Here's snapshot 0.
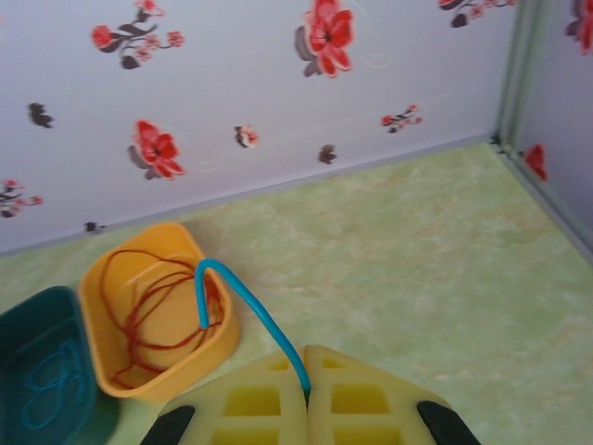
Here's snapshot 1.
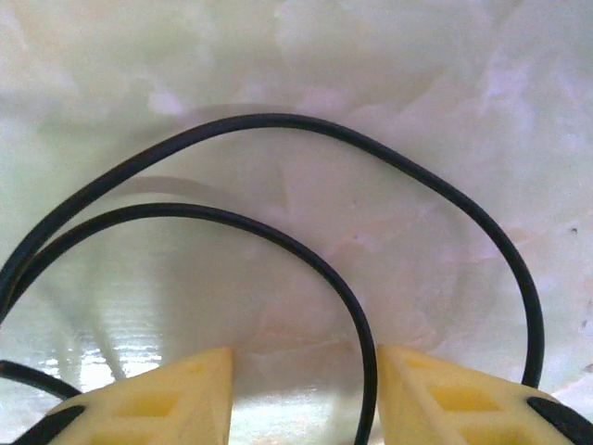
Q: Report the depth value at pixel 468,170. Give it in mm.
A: 90 millimeters.
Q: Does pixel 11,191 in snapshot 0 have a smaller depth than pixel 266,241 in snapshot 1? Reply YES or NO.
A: NO.
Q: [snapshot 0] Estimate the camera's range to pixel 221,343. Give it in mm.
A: 406 millimeters.
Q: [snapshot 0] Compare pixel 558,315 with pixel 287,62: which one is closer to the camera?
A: Pixel 558,315.
